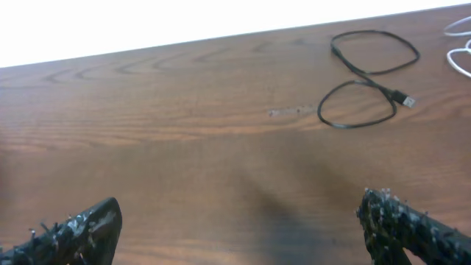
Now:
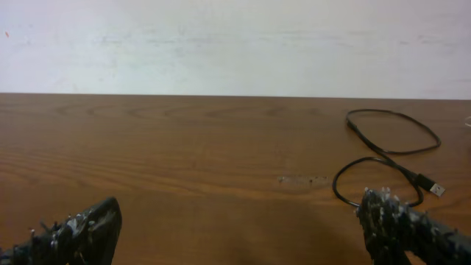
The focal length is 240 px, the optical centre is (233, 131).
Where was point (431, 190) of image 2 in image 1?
[404, 103]
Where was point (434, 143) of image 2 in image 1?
[414, 57]
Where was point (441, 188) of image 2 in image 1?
[413, 100]
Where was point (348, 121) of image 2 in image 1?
[332, 47]
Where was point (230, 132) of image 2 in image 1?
[220, 76]
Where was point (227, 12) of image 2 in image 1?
out of view
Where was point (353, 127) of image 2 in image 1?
[337, 53]
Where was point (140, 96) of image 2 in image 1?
[124, 51]
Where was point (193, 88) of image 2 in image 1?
[176, 35]
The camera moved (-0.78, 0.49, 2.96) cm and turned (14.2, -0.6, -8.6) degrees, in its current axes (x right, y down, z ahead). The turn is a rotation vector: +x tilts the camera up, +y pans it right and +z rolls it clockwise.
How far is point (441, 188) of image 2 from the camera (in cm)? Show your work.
In image 1: (413, 100)
Lens distortion: small
With the camera's turn undone = (413, 100) rotated by (-14.2, 0.6, 8.6) degrees = (417, 188)
Parallax in x = 417 - 441 = -24 px
Pixels from centre = 417 - 233 = 184 px
Depth = (focal length * move right - pixels from centre * move ahead) / parallax = (240 * (-0.78) - 184 * 2.96) / (-24) = (-187.2 - 544.64) / (-24) = -731.84 / (-24) = 30.5 cm
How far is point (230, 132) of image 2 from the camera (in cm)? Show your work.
In image 1: (220, 76)
Lens distortion: small
With the camera's turn undone = (220, 76) rotated by (-14.2, 0.6, 8.6) degrees = (227, 135)
Parallax in x = 227 - 230 = -3 px, too small to triangulate
Depth by eye: about 47.3 cm
